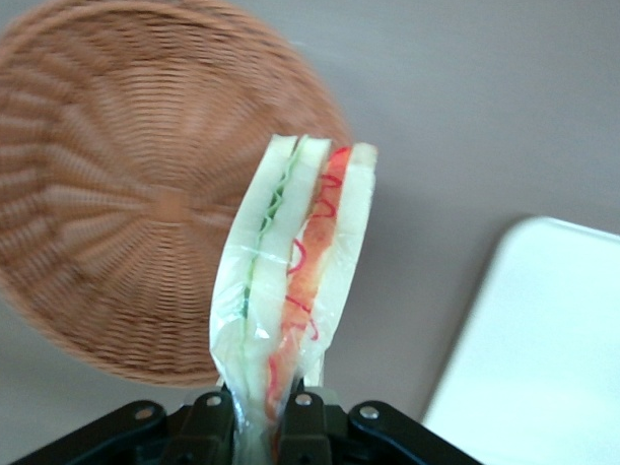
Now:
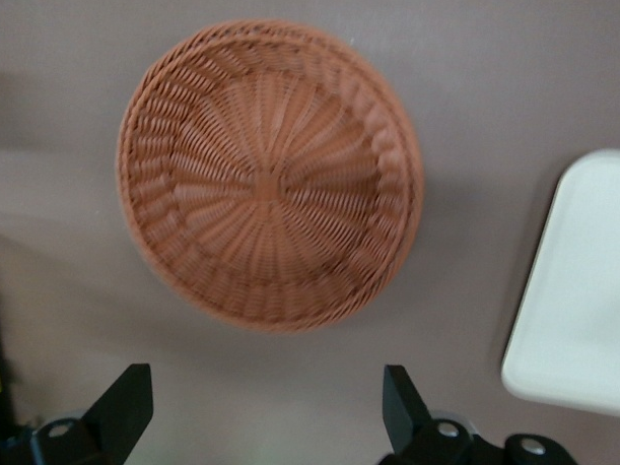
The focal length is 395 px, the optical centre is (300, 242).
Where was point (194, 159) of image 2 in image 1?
[78, 155]
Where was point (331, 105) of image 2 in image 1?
[263, 116]
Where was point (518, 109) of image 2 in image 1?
[471, 158]
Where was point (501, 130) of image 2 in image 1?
[451, 178]
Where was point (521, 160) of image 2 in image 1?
[467, 215]
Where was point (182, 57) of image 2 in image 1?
[63, 16]
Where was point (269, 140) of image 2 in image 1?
[180, 146]
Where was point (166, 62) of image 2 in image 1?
[40, 18]
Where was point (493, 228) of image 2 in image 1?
[429, 286]
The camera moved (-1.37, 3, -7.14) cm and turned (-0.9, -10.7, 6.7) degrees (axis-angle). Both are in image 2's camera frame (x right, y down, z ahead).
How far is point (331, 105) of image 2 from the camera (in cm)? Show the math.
Match in image 1: (263, 116)
Lens distortion: small
Corrected for the turn = (263, 116) rotated by (0.9, 10.7, -6.7) degrees = (322, 110)
Disparity in x = 322 - 331 = -9 px, too small to triangulate
Depth: about 37.1 cm
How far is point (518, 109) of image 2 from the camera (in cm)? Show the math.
Match in image 1: (471, 158)
Lens distortion: small
Corrected for the turn = (471, 158) rotated by (0.9, 10.7, -6.7) degrees = (555, 116)
Disparity in x = 555 - 518 = 37 px
Pixels from centre = 555 - 300 = 255 px
Depth = (focal length * move right - pixels from centre * move ahead) / disparity = (395 * (-1.37) - 255 * (-7.14)) / 37 = (-541.15 - (-1820.7)) / 37 = 1279.55 / 37 = 34.6 cm
